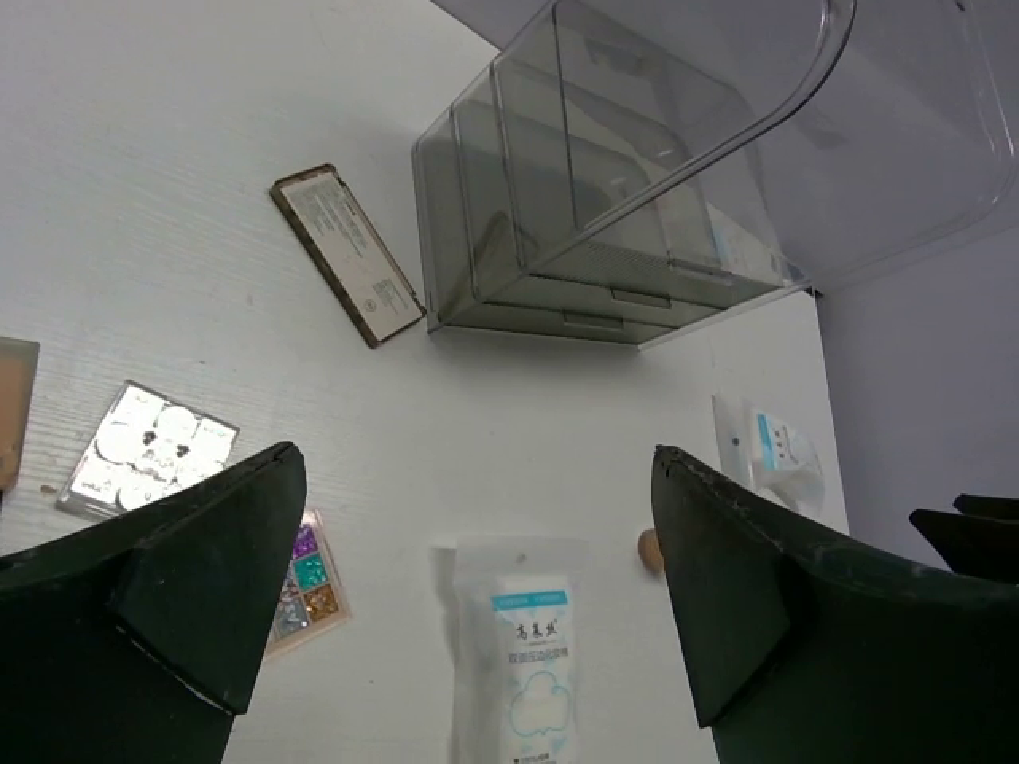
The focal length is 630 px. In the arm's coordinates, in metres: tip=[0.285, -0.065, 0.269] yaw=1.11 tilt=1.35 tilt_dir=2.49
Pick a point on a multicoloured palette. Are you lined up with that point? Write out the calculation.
Multicoloured palette: pixel (314, 576)
Going straight down, the gripper lands at: (189, 559)
Error right in the image ≈ 0.069 m
Error up in the image ≈ -0.005 m
Image right, in the arm's axes = (cos(yaw), sin(yaw)) = (cos(1.11), sin(1.11)) = (0.445, 0.896)
Image up, in the arm's axes = (-sin(yaw), cos(yaw)) = (-0.896, 0.445)
Move = error right × image right + error up × image up = 0.069 × (0.445, 0.896) + (-0.005) × (-0.896, 0.445) = (0.035, 0.060) m
New position = tip + move = (0.285, -0.065) + (0.035, 0.060) = (0.320, -0.005) m
Distance to move = √(0.035² + 0.060²) = 0.069 m
Lined up (within 0.02 m)? 0.069 ≥ 0.02, so no
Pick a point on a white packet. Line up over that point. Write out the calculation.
White packet: pixel (518, 669)
Going straight down, the gripper lands at: (189, 559)
Error right in the image ≈ 0.201 m
Error up in the image ≈ -0.056 m
Image right, in the arm's axes = (cos(yaw), sin(yaw)) = (cos(1.11), sin(1.11)) = (0.445, 0.896)
Image up, in the arm's axes = (-sin(yaw), cos(yaw)) = (-0.896, 0.445)
Move = error right × image right + error up × image up = 0.201 × (0.445, 0.896) + (-0.056) × (-0.896, 0.445) = (0.140, 0.155) m
New position = tip + move = (0.285, -0.065) + (0.140, 0.155) = (0.425, 0.090) m
Distance to move = √(0.140² + 0.155²) = 0.209 m
Lined up before the move (within 0.02 m)? 0.209 ≥ 0.02, so no
